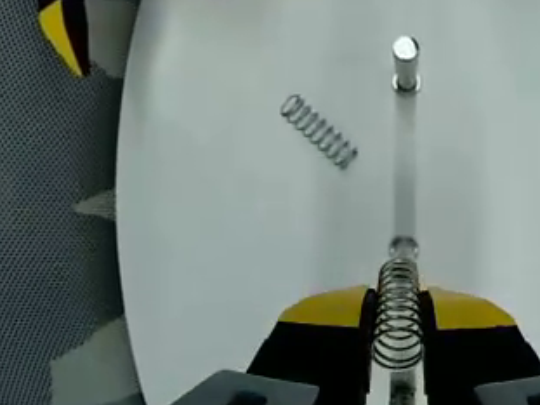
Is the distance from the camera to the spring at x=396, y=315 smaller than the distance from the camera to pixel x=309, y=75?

Yep.

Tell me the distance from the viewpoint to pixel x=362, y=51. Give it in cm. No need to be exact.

The camera is 21 centimeters from pixel x=362, y=51.

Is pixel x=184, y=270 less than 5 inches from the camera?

Nope.

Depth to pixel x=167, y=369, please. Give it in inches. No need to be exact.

Pixel x=167, y=369 sits about 11 inches away.

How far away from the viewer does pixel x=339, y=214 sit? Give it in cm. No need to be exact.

The depth is 21 centimeters.

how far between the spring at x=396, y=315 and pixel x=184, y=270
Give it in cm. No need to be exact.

Close to 17 centimeters.

